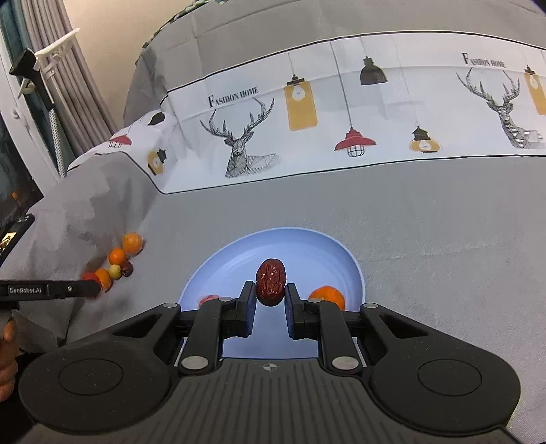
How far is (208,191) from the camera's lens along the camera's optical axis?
509 mm

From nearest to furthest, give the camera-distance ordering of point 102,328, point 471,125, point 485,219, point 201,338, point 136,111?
point 201,338 < point 485,219 < point 102,328 < point 471,125 < point 136,111

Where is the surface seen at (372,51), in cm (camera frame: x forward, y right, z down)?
(40.8, 21.0, -37.0)

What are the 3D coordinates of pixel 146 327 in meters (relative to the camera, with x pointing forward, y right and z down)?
(0.077, -0.044, 0.034)

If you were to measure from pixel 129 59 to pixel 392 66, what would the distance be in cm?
91.3

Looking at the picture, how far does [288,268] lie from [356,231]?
0.323 feet

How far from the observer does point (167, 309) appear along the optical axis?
8.6 centimetres

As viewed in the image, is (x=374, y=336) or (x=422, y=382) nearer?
(x=422, y=382)

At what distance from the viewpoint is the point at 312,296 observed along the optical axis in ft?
0.742

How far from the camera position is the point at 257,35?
467mm

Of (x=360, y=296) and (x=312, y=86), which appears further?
(x=312, y=86)

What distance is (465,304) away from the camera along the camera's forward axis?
18.3cm

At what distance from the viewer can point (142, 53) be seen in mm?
569

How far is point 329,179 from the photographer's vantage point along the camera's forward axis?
410 millimetres

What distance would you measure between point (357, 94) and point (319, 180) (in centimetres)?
21.7

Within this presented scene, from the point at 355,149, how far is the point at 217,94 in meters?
0.354

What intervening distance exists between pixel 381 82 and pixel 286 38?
9.13 inches

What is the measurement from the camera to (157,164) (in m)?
0.544

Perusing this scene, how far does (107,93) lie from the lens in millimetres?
820

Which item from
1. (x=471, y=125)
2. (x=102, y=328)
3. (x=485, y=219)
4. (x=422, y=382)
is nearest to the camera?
(x=422, y=382)

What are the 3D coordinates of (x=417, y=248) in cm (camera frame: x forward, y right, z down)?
(25.3, 16.5, 2.2)

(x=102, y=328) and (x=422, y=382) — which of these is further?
(x=102, y=328)

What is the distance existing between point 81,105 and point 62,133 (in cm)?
20.0
